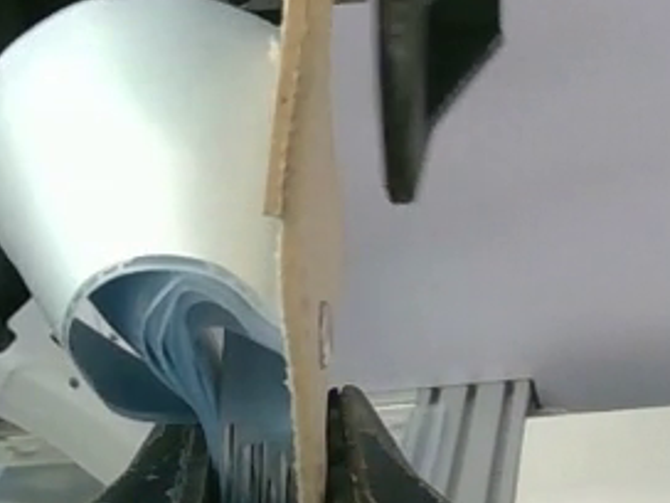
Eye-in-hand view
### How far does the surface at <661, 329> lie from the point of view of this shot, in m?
I'd say 0.778 m.

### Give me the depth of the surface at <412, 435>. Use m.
It's 0.815 m away.

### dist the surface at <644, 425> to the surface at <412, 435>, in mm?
~171 mm

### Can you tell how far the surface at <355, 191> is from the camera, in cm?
Roughly 77.4 cm from the viewpoint.

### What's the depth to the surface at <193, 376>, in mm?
The surface at <193, 376> sits about 110 mm away.

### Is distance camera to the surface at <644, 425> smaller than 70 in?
yes

